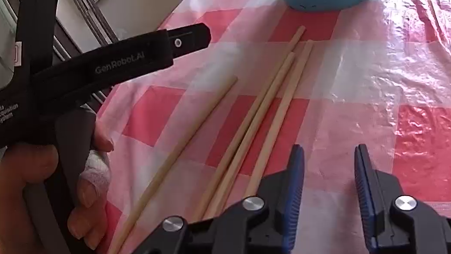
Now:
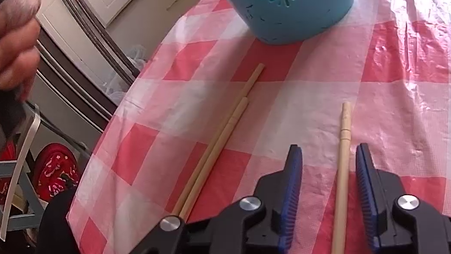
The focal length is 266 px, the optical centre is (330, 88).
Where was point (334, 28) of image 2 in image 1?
[368, 1]
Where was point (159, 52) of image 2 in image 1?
[172, 20]
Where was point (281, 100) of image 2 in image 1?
[331, 55]
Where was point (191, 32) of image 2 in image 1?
[207, 3]
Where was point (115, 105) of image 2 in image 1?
hidden
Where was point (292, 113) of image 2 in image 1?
[345, 64]
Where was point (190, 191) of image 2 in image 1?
[240, 139]
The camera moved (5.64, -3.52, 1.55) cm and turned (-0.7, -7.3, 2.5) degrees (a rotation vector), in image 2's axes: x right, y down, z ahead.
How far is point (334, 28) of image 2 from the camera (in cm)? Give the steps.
Match in image 1: (368, 1)
Lens distortion: small
With the camera's turn undone = (368, 1) rotated by (0.7, 7.3, -2.5) degrees = (400, -7)
Shift in x = 400 − 334 = 66 px
Pixels from centre = 400 − 330 = 70 px
Depth = (focal length × move right − pixels from centre × move ahead) / shift = (266 × 5.64 − 70 × 1.55) / 66 = (1500.24 − 108.5) / 66 = 1391.74 / 66 = 21.1 cm
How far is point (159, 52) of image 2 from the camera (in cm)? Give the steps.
Match in image 1: (172, 20)
Lens distortion: too large to triangulate
Estimated depth ≈ 29.3 cm
